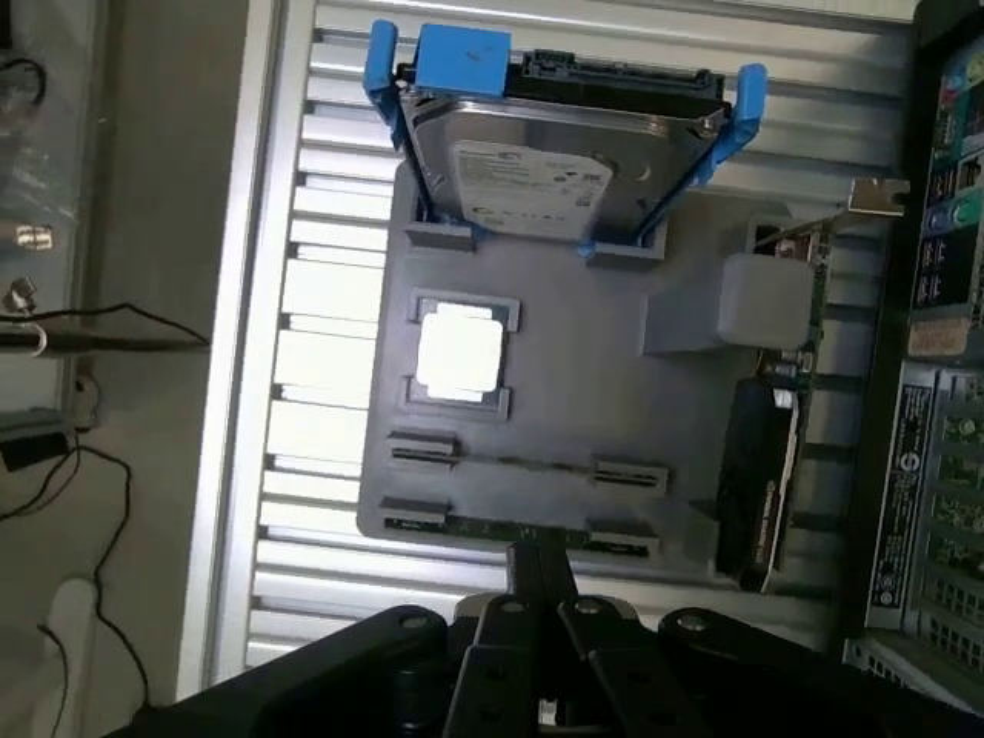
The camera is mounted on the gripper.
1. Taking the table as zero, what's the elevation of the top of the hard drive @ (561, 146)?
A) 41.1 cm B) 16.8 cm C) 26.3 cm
B) 16.8 cm
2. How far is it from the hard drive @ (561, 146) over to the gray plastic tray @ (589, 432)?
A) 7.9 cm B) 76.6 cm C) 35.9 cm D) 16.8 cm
D) 16.8 cm
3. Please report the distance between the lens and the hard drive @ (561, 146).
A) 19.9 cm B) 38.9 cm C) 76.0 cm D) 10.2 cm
A) 19.9 cm
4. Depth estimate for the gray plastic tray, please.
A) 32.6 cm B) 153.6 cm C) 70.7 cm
A) 32.6 cm
